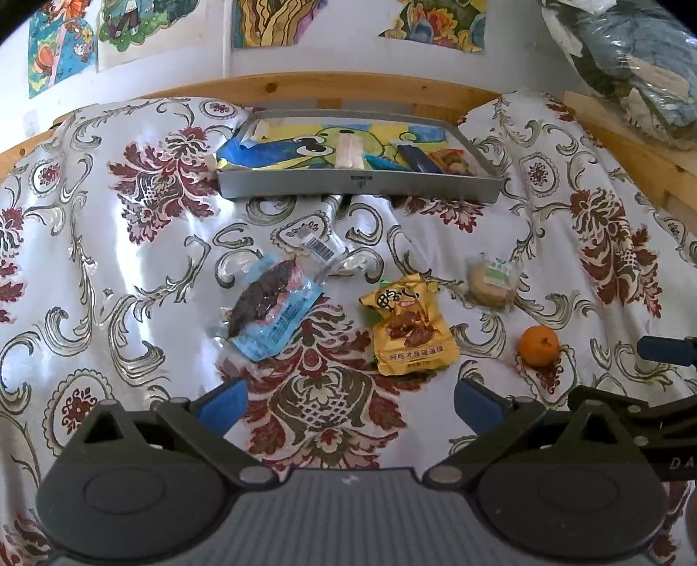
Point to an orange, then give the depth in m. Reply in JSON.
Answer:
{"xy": [539, 345], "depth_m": 0.233}

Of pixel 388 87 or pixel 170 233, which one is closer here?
pixel 170 233

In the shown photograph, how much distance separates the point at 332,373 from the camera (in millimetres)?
241

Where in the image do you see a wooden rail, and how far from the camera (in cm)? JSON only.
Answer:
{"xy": [348, 89], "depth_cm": 49.6}

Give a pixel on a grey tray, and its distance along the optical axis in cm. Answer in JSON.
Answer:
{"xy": [357, 185], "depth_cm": 35.2}

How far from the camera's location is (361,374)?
0.23m

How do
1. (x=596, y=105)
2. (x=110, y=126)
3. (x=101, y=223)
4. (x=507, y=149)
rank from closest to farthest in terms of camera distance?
(x=101, y=223) → (x=110, y=126) → (x=507, y=149) → (x=596, y=105)

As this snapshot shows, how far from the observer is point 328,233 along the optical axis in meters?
0.30

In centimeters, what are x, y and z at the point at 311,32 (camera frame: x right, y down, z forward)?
(-7.8, -52.4, 46.1)

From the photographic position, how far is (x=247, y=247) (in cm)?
29.8

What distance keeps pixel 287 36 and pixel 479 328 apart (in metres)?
0.62

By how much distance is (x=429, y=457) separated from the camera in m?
0.18

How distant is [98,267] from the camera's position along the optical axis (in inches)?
9.18

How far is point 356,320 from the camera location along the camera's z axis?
0.939ft

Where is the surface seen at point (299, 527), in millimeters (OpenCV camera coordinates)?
(-9, 38, 45)

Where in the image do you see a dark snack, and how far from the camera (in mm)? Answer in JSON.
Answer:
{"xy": [270, 311], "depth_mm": 266}

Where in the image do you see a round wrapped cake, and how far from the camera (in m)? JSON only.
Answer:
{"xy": [491, 281], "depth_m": 0.291}

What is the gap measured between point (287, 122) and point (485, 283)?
0.43 metres

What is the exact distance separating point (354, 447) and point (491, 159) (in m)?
0.45

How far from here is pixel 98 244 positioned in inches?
9.53

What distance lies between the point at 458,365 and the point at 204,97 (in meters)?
0.54

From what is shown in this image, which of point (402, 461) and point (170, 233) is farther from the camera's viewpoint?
point (170, 233)

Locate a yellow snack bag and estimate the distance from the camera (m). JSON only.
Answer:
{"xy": [409, 327], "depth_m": 0.253}
